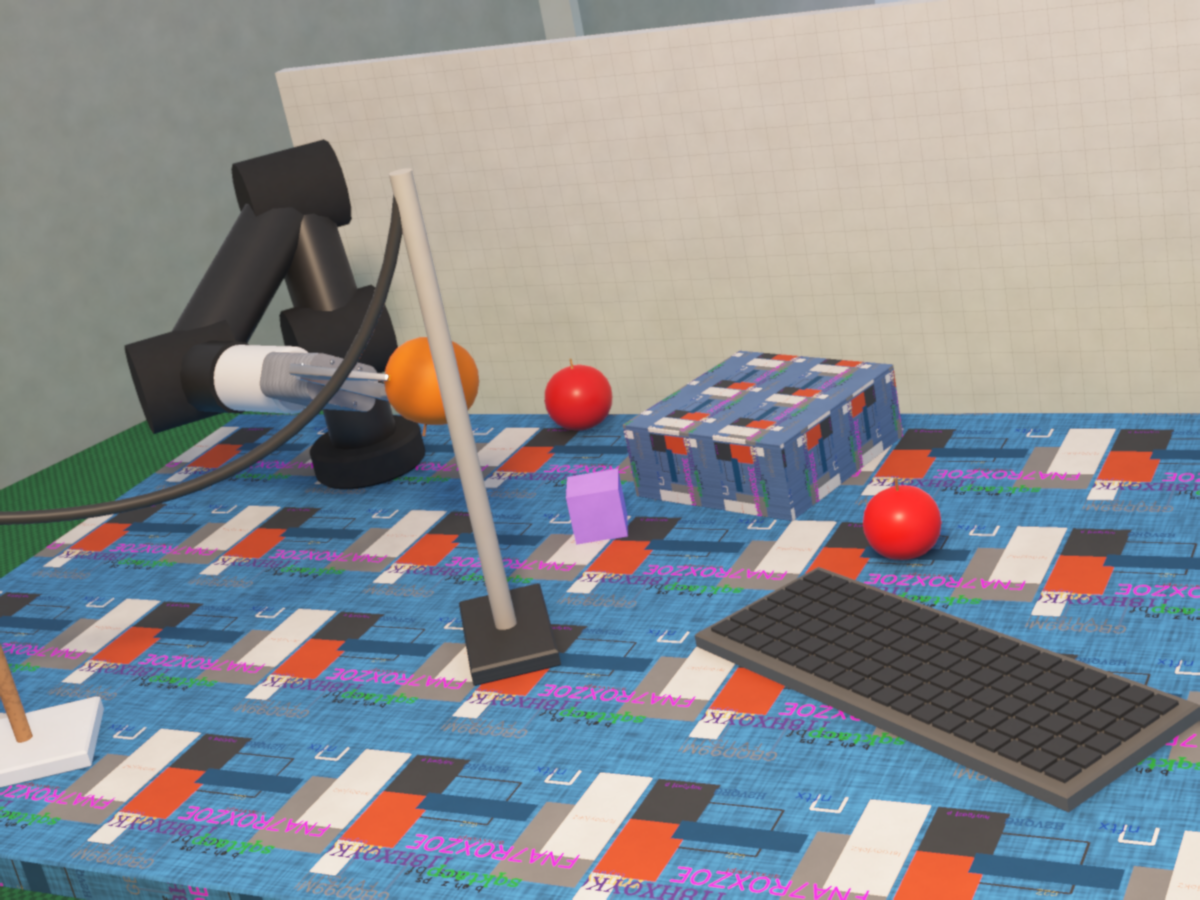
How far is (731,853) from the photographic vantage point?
1.15m

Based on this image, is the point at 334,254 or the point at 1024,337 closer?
the point at 334,254

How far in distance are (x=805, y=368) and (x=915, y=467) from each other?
0.480ft

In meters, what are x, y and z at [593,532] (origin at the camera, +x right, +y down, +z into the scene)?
(-0.006, 0.072, 1.612)

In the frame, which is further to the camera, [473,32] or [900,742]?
[473,32]

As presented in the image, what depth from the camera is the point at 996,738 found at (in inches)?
46.59

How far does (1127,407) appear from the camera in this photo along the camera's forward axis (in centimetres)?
190.8

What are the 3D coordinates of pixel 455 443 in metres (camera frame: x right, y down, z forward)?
(-0.110, -0.005, 1.402)

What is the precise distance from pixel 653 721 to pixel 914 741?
0.19 metres

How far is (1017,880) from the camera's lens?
1.07 m

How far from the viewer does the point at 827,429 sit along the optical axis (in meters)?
1.60

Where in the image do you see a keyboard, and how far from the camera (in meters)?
(952,685), 1.254 meters

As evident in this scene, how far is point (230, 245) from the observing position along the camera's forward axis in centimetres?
176.6

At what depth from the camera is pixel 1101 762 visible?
3.749ft

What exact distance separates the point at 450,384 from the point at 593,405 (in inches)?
18.32

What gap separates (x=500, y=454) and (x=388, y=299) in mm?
478

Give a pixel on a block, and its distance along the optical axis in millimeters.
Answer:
(596,506), 1603 millimeters

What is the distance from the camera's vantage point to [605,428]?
1.86 metres

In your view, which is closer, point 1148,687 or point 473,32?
point 1148,687
